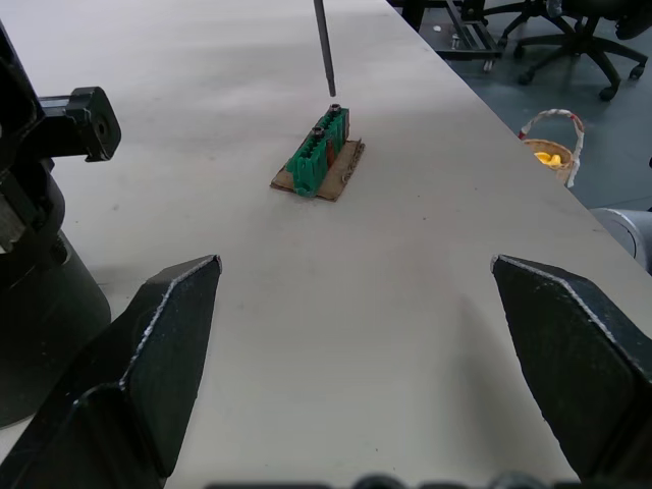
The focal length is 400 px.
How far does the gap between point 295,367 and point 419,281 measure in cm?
4.6

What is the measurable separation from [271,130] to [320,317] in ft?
0.358

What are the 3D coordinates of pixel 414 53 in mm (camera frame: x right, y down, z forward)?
(56, -121, 252)

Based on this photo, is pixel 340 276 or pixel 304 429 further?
pixel 340 276

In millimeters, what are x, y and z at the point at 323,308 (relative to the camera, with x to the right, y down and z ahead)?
(-1, 19, 117)

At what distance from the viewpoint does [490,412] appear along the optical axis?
0.094m

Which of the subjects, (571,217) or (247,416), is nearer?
(247,416)

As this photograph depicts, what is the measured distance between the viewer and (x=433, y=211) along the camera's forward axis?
5.74 inches

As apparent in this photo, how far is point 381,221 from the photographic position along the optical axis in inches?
5.66

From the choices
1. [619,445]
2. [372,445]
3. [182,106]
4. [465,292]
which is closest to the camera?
[619,445]

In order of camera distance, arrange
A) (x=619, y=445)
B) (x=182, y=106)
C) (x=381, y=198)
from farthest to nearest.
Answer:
(x=182, y=106), (x=381, y=198), (x=619, y=445)

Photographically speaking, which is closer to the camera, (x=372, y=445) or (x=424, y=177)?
(x=372, y=445)

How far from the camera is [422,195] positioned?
15.3cm

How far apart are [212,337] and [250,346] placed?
1.1 centimetres

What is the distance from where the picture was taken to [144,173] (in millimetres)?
170

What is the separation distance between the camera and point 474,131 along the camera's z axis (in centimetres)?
18.4

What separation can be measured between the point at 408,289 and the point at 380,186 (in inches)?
2.06

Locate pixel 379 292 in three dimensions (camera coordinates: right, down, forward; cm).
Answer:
(1.6, 1.5, 12.0)

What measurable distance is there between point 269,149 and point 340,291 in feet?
0.287

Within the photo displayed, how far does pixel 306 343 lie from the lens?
4.29 inches

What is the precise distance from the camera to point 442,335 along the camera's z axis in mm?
109

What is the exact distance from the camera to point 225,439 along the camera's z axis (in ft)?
0.302

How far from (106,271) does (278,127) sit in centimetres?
10.3
